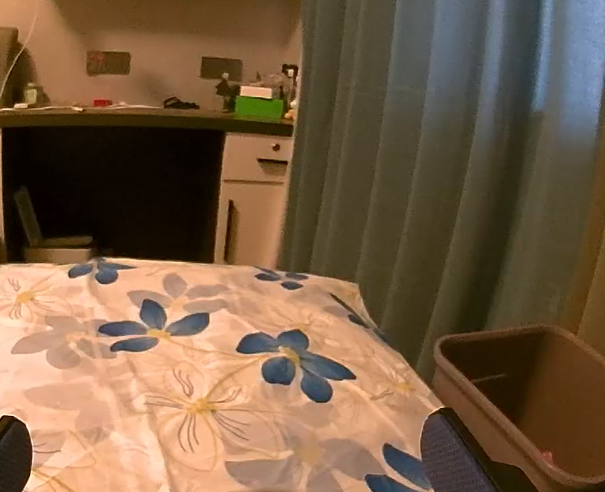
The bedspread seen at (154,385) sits 32.4 centimetres from the camera.
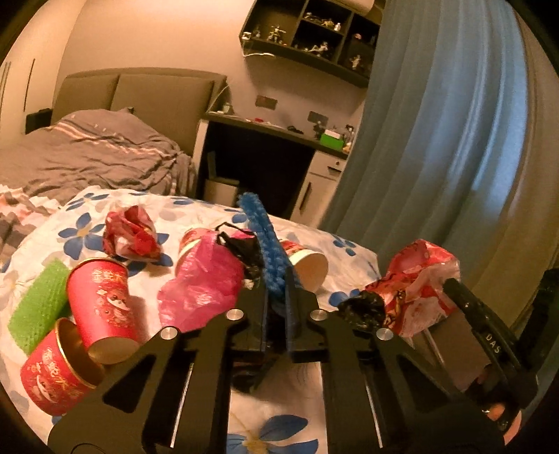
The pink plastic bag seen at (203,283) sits 14.7 centimetres from the camera.
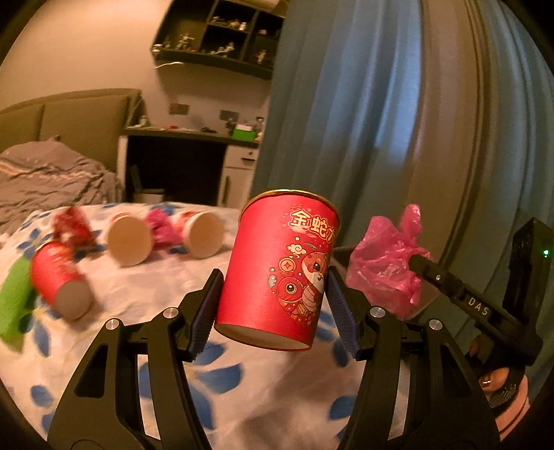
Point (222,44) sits 120.8 centimetres from the camera.
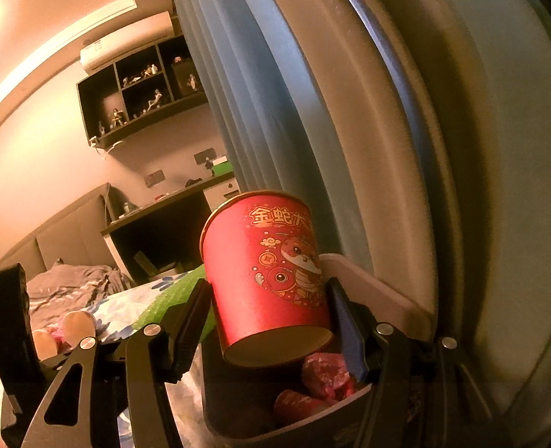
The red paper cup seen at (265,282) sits 9.7 centimetres from the camera.
